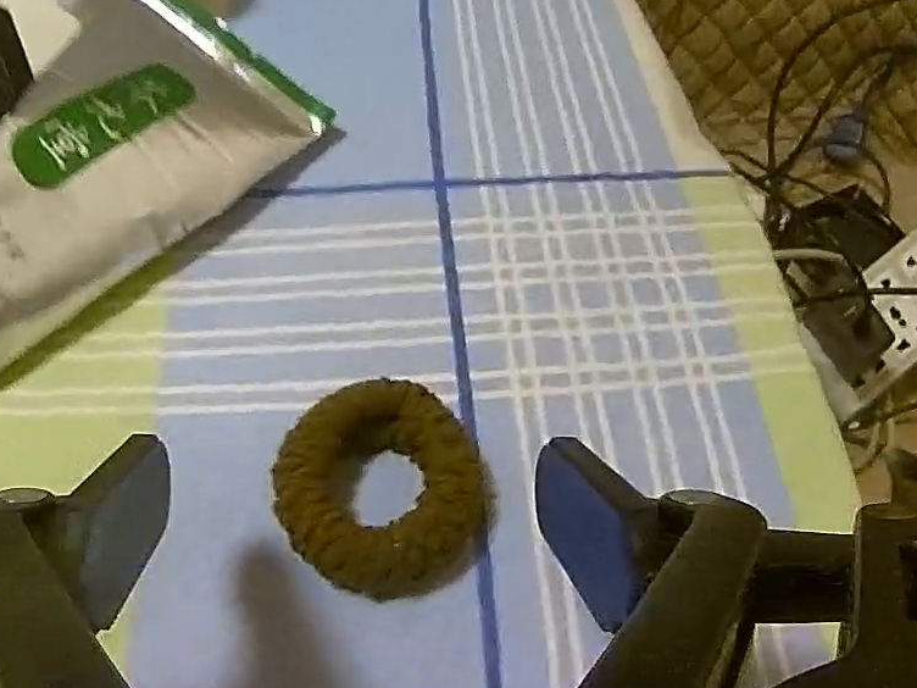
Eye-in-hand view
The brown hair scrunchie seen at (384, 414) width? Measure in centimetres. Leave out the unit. 4.7
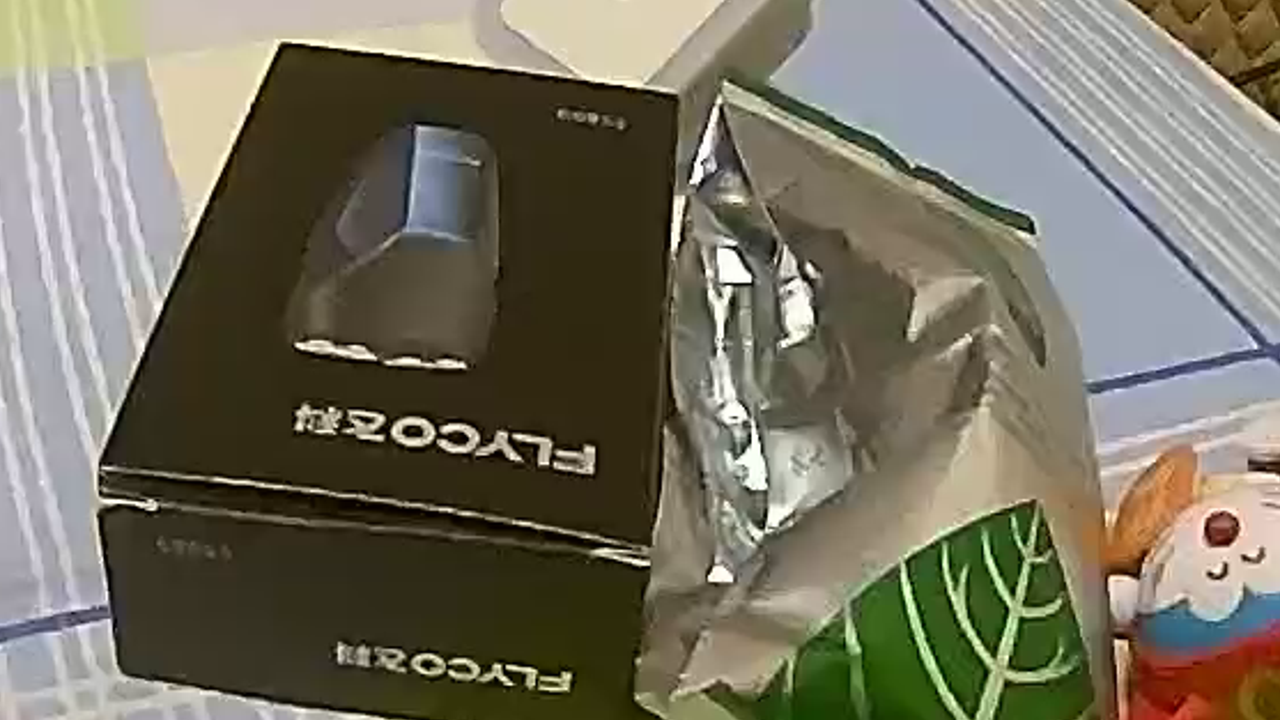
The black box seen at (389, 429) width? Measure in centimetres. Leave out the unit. 7.8
